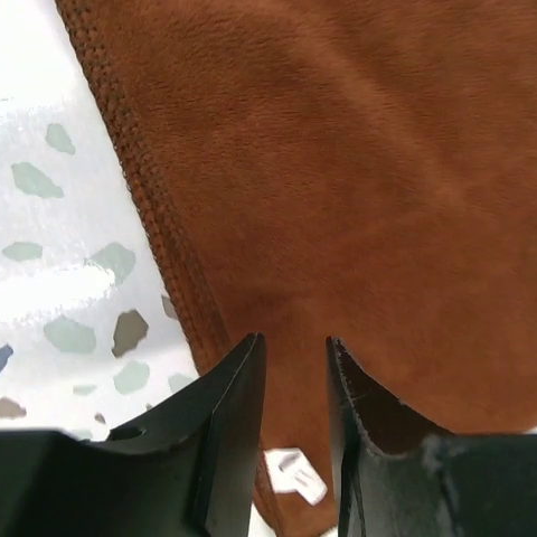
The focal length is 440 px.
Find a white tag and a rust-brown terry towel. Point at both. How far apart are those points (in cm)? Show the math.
White tag: pixel (292, 474), depth ≈ 21.0 cm
Rust-brown terry towel: pixel (426, 181), depth ≈ 17.7 cm
Gap in the image plane ≈ 14.6 cm
Depth gap = 21.0 − 17.7 = 3.3 cm
Distance = √(gap in the image plane² + depth gap²) = √(14.6² + 3.3²) = 15.0 cm
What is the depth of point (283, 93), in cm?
15.0
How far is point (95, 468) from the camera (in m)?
0.040
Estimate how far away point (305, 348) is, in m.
0.187
